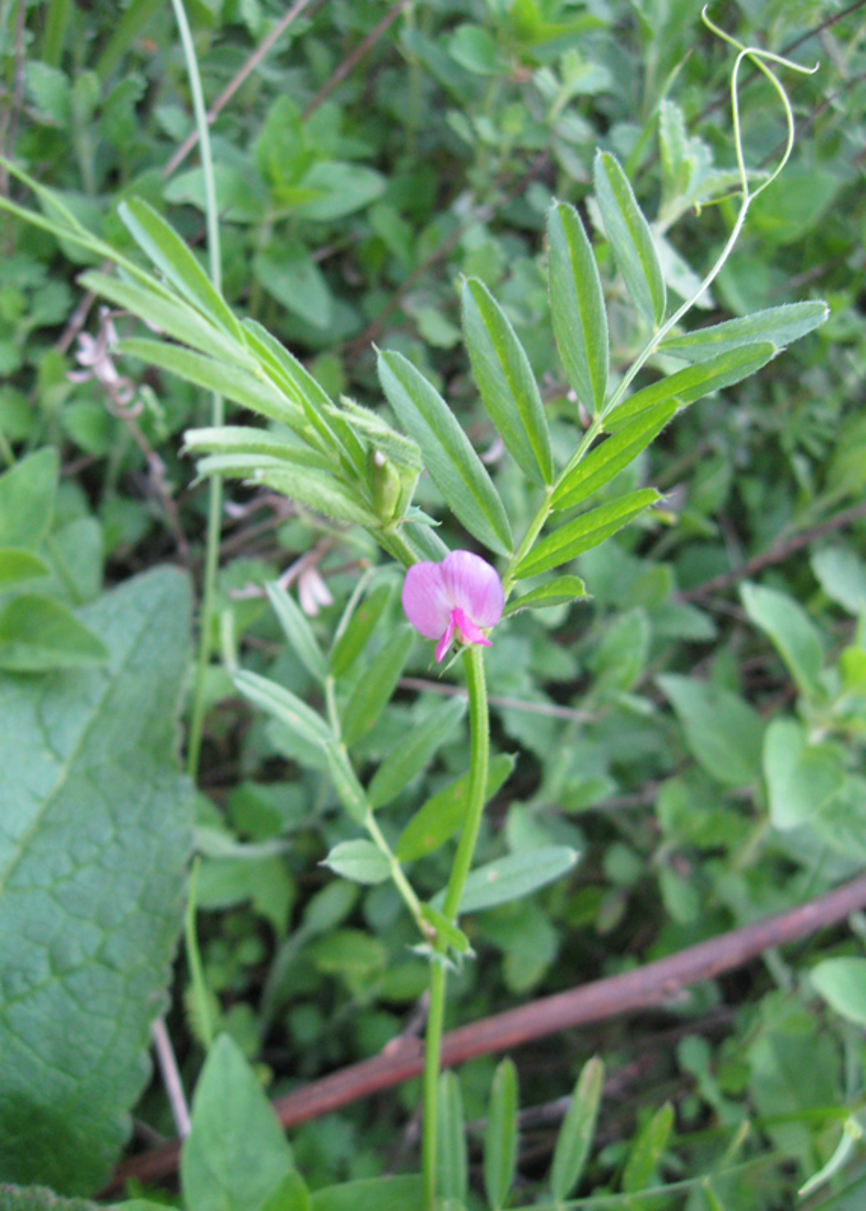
Q1. Looking at the pale pink flower bud at (453, 600), how wide is it? (Unit: cm) Format: JSON
A1. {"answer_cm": 1.2}

Q2. What would you say the width of the narrow green leaflet at (577, 306) is? (Unit: cm) Format: JSON
A2. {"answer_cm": 0.7}

Q3. Find the distance between the narrow green leaflet at (577, 306) and the camera. (Unit: cm) Format: JSON
A3. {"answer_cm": 16.7}

Q4. How long is the narrow green leaflet at (577, 306)? (Unit: cm) Format: JSON
A4. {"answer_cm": 2.7}

Q5. What's the distance from my viewpoint to the flower petal at (426, 600)? (Unit: cm) Format: JSON
A5. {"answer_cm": 15.1}

